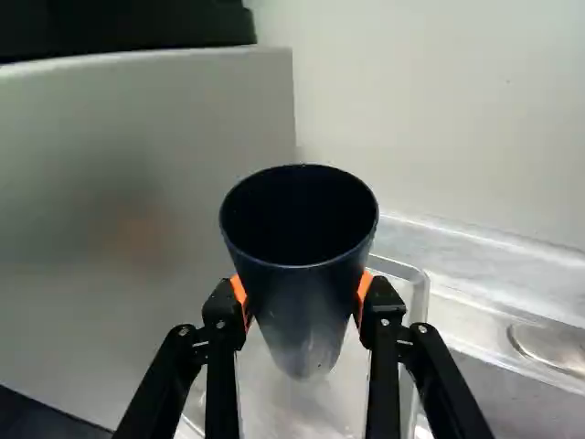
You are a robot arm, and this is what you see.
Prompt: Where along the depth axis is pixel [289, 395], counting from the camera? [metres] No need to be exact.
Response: approx. 0.26 m

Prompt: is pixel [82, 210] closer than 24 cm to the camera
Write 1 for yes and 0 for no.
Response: 1

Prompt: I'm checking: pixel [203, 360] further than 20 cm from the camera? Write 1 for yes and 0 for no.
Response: 0

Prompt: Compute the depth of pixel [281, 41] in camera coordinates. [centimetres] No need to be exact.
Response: approx. 32 cm

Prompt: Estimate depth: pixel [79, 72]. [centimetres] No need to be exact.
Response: approx. 11 cm

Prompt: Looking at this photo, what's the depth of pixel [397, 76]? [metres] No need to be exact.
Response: approx. 0.28 m

